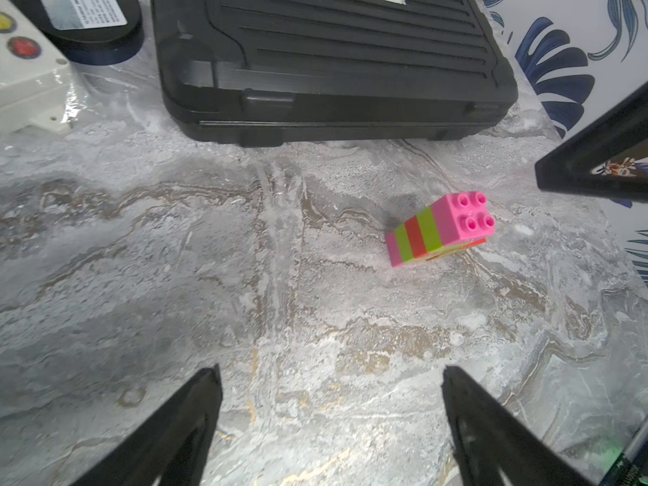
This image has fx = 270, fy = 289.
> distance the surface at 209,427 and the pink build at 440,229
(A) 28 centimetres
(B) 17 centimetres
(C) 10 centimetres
B
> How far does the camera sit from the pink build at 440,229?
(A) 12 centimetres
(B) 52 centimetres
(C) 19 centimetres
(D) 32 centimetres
C
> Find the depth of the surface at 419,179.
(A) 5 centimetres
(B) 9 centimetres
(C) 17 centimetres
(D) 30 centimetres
D
